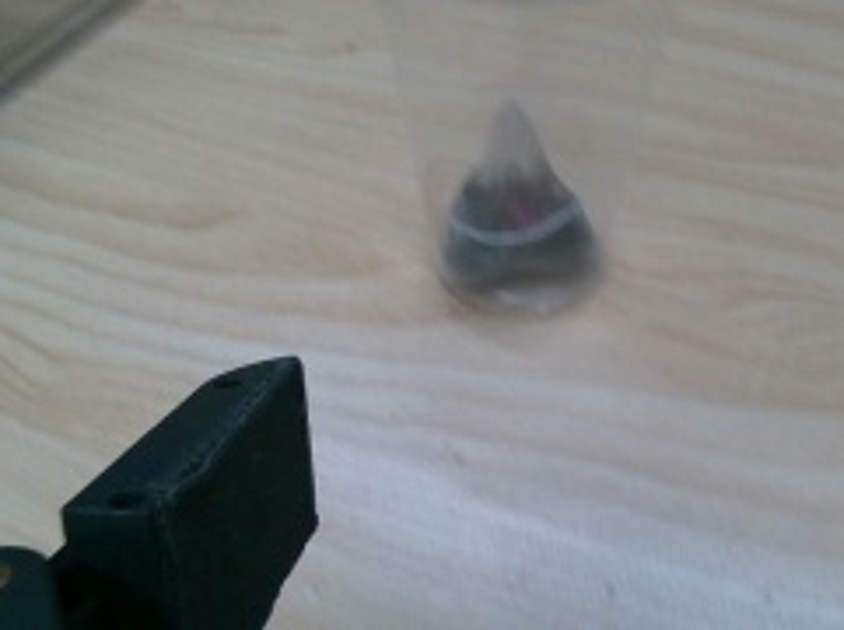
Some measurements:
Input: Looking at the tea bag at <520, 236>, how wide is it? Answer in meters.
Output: Around 0.028 meters across.
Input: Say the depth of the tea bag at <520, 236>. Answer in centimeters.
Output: 18.7 centimeters or so.
